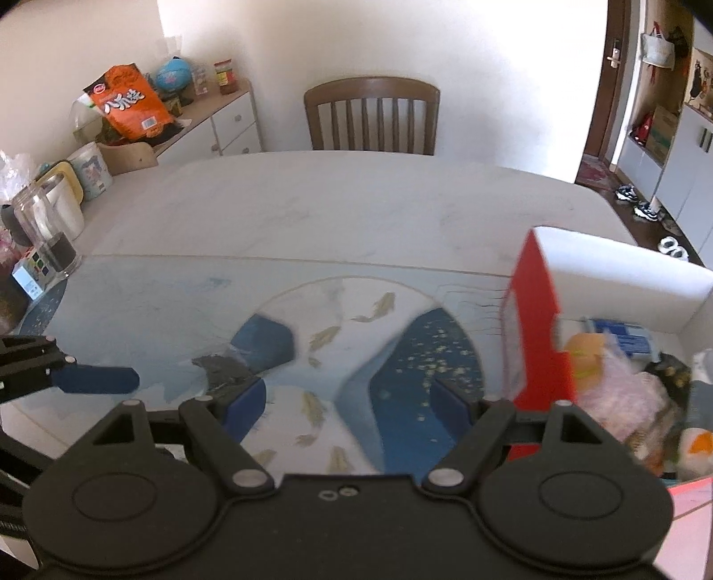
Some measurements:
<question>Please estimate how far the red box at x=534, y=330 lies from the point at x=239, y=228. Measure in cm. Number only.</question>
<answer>38.9</answer>
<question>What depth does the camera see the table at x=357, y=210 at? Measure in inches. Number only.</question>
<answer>17.6</answer>
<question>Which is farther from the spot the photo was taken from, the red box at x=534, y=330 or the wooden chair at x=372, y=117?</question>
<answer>wooden chair</answer>
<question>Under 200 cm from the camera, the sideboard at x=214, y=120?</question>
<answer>yes</answer>
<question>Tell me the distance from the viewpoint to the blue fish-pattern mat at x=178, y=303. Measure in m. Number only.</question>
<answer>0.357</answer>
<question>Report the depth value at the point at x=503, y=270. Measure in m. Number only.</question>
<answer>0.358</answer>
